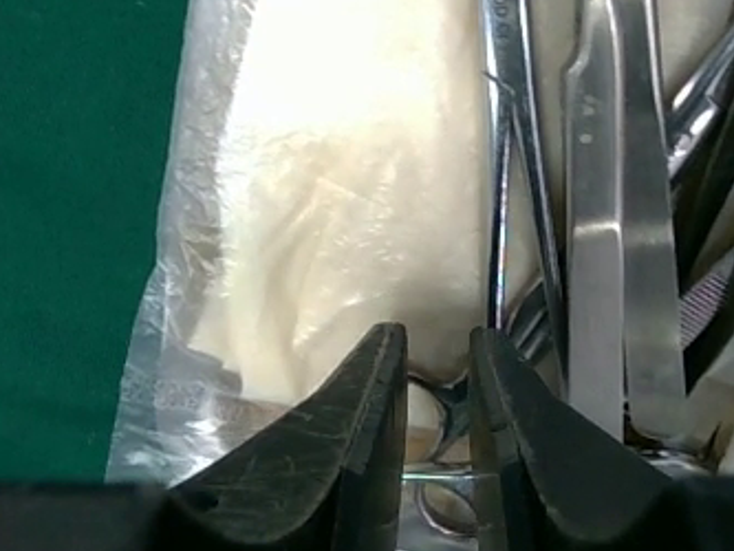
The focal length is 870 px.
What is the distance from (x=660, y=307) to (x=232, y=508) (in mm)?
87

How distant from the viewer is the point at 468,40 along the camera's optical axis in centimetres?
13.1

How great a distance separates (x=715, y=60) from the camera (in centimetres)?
13.0

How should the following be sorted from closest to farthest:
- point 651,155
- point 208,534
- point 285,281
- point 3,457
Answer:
point 208,534, point 651,155, point 285,281, point 3,457

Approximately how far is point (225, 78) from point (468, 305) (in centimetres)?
5.5

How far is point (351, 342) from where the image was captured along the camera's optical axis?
0.505 feet

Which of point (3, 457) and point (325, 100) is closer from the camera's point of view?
point (325, 100)

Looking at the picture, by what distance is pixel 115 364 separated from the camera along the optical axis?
0.18 metres

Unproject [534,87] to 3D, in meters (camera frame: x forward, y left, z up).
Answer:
(0.132, -0.026, 0.029)

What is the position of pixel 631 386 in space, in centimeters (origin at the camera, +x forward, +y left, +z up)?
(14.3, -4.4, -1.9)

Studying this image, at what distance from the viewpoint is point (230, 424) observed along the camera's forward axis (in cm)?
16.7

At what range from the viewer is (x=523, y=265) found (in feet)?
0.47

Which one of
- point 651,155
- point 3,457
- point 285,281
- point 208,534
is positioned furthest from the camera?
point 3,457

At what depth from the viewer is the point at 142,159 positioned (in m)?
0.17

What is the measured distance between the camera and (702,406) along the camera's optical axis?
0.15m

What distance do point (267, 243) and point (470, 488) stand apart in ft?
0.20

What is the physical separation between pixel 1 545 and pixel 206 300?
121mm

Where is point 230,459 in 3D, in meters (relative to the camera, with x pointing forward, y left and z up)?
(0.091, 0.014, -0.019)

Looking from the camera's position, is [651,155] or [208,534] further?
[651,155]

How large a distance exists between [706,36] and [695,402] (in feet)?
0.20

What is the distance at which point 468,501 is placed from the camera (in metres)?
0.17

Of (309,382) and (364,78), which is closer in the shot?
(364,78)

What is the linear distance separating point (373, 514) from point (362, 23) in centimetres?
7.3
